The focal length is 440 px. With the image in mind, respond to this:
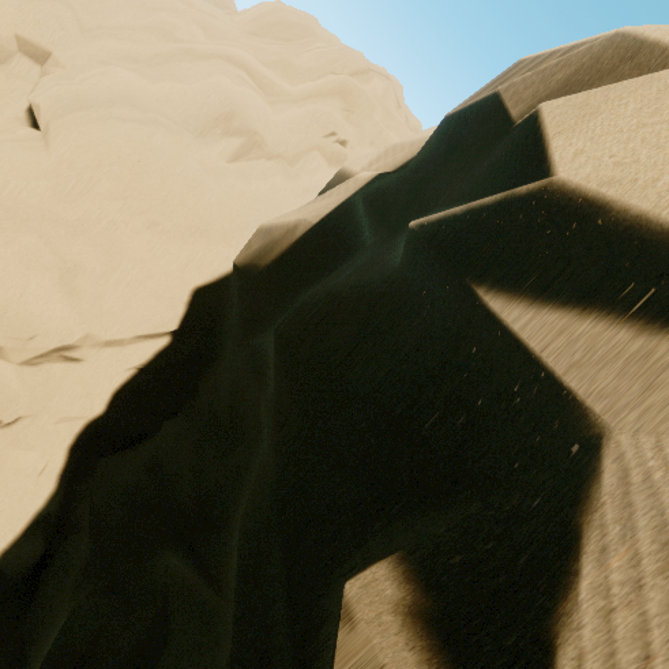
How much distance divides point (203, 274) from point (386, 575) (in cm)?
837

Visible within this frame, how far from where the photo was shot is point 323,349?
2399 millimetres

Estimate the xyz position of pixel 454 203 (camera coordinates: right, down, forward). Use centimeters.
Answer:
(57, -63, 201)

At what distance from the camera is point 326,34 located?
44.6 feet

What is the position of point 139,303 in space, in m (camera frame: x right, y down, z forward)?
(-3.68, -0.63, 8.51)

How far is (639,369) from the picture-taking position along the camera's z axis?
1017 mm

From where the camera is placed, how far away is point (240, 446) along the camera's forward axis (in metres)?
5.85

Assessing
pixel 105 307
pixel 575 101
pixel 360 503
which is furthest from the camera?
pixel 105 307

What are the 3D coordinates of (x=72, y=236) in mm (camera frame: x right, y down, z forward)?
(-4661, -1791, 8011)

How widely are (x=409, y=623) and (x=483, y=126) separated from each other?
7.85 ft

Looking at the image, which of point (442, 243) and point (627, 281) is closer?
point (627, 281)

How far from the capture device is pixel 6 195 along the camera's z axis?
7.98 meters

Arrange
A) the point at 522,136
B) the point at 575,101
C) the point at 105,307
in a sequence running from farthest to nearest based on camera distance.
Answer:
the point at 105,307, the point at 522,136, the point at 575,101

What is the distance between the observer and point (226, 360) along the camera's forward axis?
830cm

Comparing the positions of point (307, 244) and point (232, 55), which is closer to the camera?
point (307, 244)

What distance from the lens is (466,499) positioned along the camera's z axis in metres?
1.36

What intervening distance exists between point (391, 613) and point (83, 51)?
40.5 ft

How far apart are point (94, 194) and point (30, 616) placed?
6990mm

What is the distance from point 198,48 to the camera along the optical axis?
10.2 meters

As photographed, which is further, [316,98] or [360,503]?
[316,98]

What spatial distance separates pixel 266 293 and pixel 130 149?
185 inches

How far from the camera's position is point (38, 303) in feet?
25.7

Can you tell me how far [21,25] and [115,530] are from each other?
10476 millimetres
